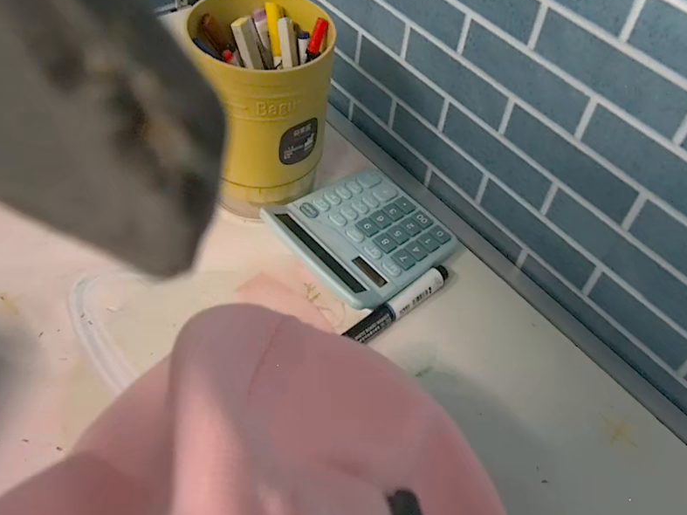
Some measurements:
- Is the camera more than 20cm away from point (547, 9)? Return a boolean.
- True
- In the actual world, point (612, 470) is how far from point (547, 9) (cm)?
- 31.7cm
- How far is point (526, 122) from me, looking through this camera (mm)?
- 467mm
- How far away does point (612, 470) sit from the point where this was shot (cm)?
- 44.3cm
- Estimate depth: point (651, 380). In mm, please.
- 497mm
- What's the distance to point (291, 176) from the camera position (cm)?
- 50.5cm
